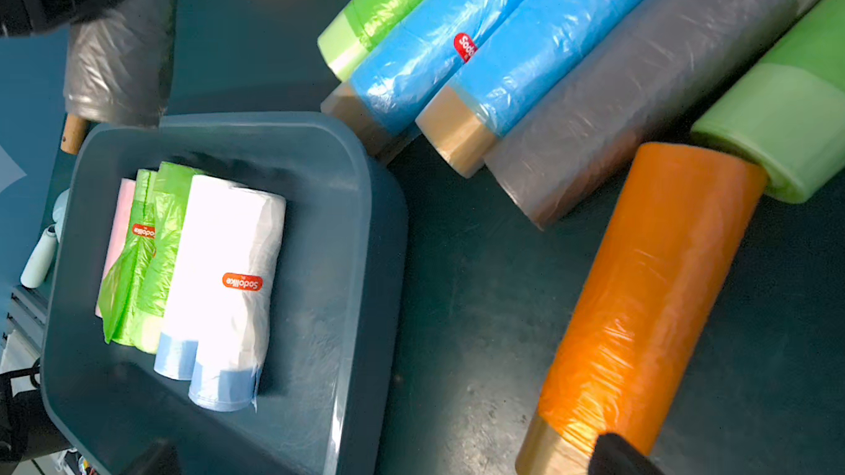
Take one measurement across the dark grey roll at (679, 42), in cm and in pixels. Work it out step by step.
Physical span: about 4.5 cm
Edge pixels: (641, 3), (721, 87)
Span in the image = sqrt((721 - 641)^2 + (87 - 3)^2) = 116 px
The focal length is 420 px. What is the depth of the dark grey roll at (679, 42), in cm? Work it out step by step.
Depth = focal length * physical span / span in the image = 420 * 4.5 / 116 = 16.3 cm
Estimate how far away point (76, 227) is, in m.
0.40
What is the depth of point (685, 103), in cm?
17.3
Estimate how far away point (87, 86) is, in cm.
20.0
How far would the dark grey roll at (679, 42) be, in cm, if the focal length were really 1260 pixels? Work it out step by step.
Depth = focal length * physical span / span in the image = 1260 * 4.5 / 116 = 48.9 cm
